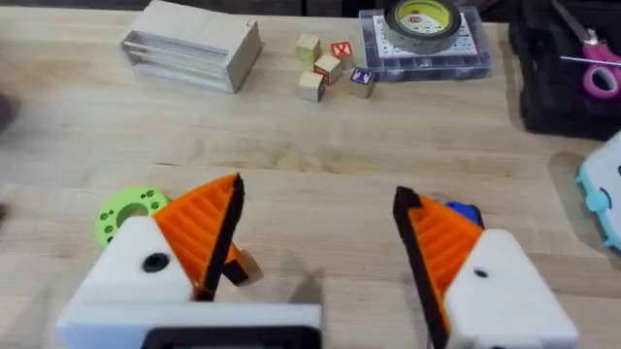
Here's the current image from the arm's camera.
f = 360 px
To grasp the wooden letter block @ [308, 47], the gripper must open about 3.8 centimetres.
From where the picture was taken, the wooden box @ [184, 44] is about 53.2 centimetres away.
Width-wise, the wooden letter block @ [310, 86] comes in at 3.7 centimetres.
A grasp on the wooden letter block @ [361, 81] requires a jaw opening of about 3.6 centimetres.
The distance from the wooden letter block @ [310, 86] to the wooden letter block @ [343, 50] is 8.7 centimetres.
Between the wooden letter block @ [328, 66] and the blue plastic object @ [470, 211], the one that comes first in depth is the blue plastic object.
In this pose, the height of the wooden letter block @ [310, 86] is 3.1 centimetres.
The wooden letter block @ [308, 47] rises 3.1 centimetres from the tabletop.
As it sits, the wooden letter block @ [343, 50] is 3.1 centimetres tall.
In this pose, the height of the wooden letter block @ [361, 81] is 3.1 centimetres.
